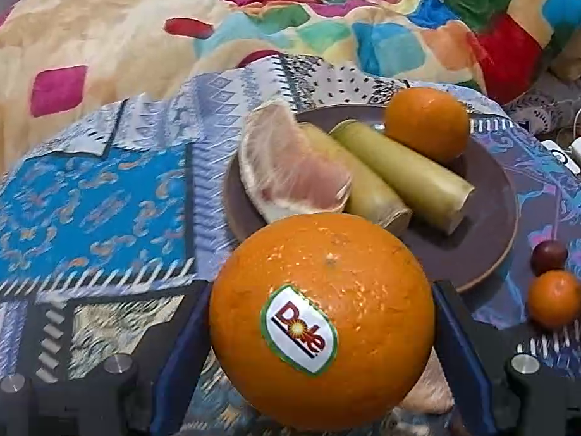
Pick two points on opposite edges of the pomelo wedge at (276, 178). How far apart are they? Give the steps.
Real span: about 5.0 cm
Edges: (252, 203), (312, 145)
Span in pixels = sqrt((312 - 252)^2 + (203 - 145)^2) = 83 px
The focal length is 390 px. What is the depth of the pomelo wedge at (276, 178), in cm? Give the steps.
Depth = focal length * real span / span in pixels = 390 * 5.0 / 83 = 23.5 cm
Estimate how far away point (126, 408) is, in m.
0.06
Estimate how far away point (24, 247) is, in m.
0.22
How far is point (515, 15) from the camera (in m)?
0.58
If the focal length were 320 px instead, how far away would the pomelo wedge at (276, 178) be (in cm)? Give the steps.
Depth = focal length * real span / span in pixels = 320 * 5.0 / 83 = 19.3 cm
